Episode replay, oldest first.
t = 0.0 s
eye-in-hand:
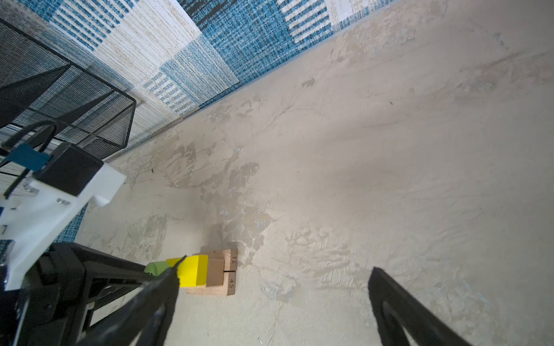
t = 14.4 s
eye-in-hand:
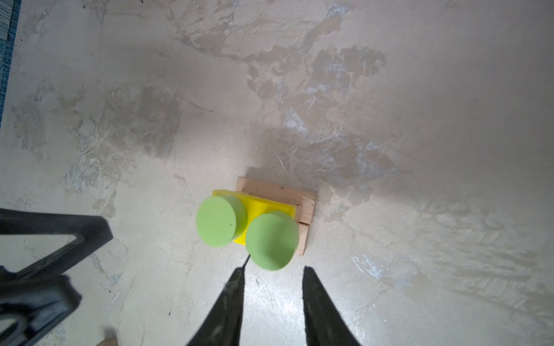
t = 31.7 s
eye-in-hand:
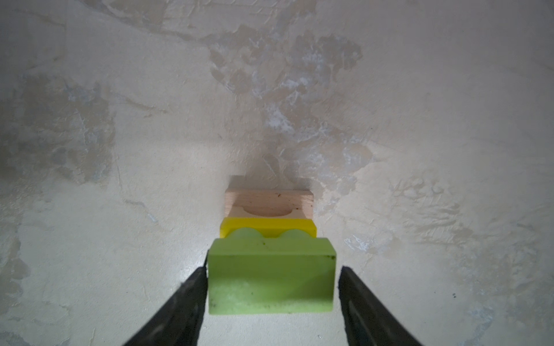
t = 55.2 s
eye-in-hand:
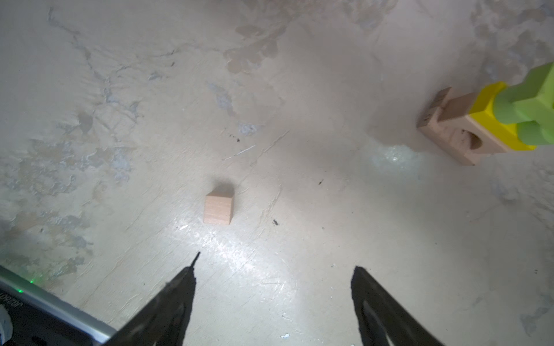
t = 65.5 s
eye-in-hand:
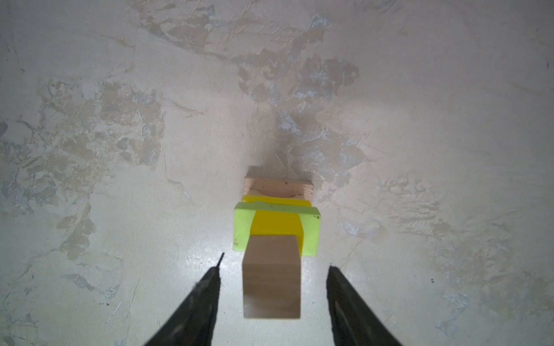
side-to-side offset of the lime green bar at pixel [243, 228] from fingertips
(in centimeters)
Left: 2.0 cm.

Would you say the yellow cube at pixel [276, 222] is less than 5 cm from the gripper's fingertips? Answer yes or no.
Yes.

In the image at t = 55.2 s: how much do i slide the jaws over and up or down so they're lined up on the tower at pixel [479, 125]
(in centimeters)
Right: 19.8 cm and up: 4.0 cm.

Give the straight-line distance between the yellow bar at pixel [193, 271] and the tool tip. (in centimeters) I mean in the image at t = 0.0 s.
16.5 cm.

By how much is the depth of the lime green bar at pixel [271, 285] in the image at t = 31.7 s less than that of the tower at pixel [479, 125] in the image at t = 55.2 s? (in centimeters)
9.5 cm.

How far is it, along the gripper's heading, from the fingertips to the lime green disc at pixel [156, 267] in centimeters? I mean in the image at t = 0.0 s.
8.6 cm.

